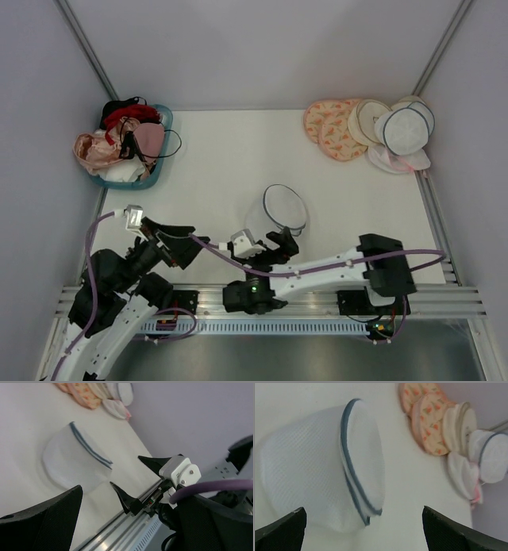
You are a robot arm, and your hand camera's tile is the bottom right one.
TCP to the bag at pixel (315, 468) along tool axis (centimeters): 9.9
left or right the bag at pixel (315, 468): left
